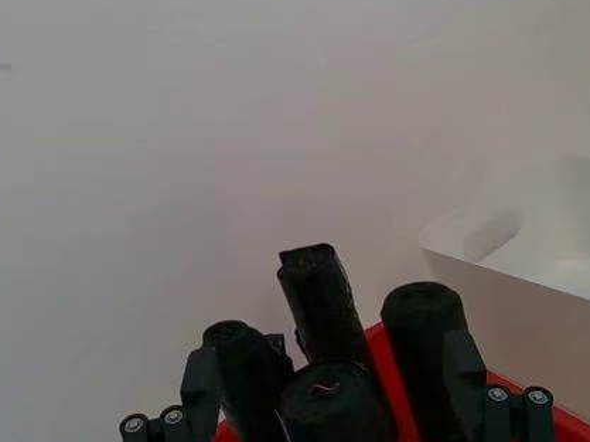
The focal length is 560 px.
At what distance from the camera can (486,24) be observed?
562mm

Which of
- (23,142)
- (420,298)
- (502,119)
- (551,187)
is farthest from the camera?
(502,119)

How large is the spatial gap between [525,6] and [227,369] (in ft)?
1.627

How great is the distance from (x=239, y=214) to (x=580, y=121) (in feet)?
1.436

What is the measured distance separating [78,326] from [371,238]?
0.274 meters

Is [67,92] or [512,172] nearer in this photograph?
[67,92]

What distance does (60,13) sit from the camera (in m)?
0.397

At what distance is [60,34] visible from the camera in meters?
0.400

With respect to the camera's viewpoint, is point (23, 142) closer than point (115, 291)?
Yes

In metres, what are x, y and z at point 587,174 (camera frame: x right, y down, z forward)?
(0.279, -0.044, 0.520)

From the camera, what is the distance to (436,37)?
54.0 centimetres

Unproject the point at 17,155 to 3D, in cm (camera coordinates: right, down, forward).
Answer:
(-20.1, -4.8, 40.5)

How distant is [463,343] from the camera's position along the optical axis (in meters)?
0.189

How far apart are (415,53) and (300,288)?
0.285 metres

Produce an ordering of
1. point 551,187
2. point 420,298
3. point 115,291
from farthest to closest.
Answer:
point 551,187, point 115,291, point 420,298

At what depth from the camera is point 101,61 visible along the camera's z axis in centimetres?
41.5

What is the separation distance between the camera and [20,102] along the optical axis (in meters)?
0.398

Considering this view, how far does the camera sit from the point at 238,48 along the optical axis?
0.458 m

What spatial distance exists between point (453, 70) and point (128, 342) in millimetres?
401

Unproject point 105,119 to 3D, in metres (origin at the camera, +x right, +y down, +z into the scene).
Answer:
(-0.145, -0.078, 0.425)

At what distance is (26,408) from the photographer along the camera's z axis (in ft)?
1.451

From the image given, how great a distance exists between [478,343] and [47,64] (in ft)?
1.304

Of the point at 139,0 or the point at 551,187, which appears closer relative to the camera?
the point at 139,0
